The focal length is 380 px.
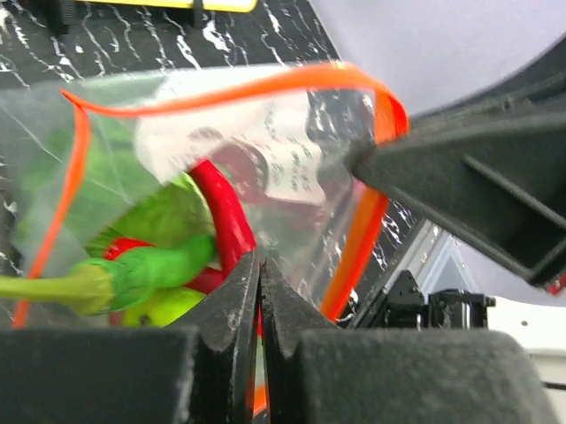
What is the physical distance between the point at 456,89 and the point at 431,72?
0.159 feet

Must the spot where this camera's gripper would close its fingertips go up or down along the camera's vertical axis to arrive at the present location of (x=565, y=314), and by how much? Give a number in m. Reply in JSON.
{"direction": "down", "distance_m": 0.093}

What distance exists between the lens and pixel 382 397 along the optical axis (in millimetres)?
31

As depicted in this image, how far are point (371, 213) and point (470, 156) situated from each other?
0.124ft

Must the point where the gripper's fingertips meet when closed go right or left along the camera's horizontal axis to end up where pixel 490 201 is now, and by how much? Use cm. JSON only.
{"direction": "right", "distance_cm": 8.3}

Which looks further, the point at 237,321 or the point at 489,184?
the point at 489,184

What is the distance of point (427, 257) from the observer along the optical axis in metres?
0.70

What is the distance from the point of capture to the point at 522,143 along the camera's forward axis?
129mm

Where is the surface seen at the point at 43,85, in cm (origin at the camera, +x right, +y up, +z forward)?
(-21.4, 11.4, 33.0)

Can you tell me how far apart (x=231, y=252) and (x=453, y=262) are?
0.69 meters

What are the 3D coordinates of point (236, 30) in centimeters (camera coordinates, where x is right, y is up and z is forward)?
(-6.2, 24.2, 50.6)

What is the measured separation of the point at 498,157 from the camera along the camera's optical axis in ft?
0.43

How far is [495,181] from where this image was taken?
133 mm

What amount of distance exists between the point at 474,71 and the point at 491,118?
21.52 inches

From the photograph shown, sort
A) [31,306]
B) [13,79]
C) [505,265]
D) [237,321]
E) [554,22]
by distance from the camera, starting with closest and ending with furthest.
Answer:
[237,321]
[505,265]
[31,306]
[13,79]
[554,22]

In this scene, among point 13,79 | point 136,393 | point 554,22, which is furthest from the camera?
point 554,22

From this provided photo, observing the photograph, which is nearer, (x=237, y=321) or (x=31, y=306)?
(x=237, y=321)

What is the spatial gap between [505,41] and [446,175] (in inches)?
21.46

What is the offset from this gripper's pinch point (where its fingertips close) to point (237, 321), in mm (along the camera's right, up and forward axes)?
(0, -3, -67)

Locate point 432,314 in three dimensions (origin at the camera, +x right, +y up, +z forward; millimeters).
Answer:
(194, -133, 506)

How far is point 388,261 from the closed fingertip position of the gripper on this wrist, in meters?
0.51

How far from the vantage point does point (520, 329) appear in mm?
441

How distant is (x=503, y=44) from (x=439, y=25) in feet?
0.31

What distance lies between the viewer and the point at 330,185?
0.502ft

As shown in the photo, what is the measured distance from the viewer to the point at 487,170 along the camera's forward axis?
13.1 centimetres

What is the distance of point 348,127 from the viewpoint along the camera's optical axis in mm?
130

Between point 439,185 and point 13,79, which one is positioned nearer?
point 439,185
